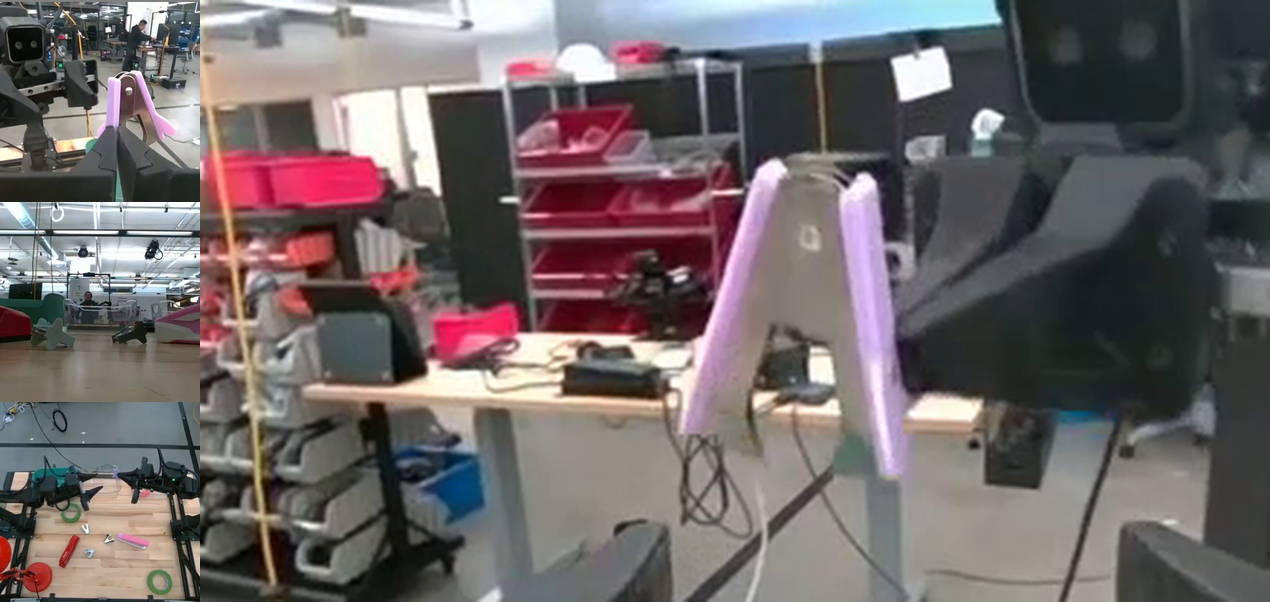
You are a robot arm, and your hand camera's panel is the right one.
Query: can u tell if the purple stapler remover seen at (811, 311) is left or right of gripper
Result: left
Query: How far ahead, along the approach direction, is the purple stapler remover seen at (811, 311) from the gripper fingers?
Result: 0.055 m
